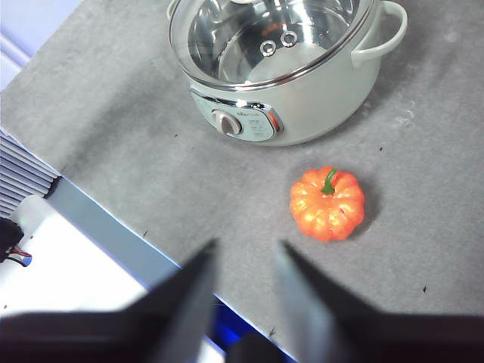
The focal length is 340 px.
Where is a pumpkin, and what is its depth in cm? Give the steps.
Pixel: (327, 203)
Edges: (327, 166), (327, 241)
Span in pixels = 241 - 166 = 75 px
Real span ~ 8.1 cm
Distance = focal length * real span / span in pixels = 340 * 8.1 / 75 = 36.7 cm
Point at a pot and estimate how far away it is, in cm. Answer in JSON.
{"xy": [318, 94], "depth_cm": 35.8}
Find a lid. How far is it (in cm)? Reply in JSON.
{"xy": [265, 38], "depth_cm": 51.5}
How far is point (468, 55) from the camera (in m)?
0.43
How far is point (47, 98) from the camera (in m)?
0.68
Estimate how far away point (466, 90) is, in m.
0.41
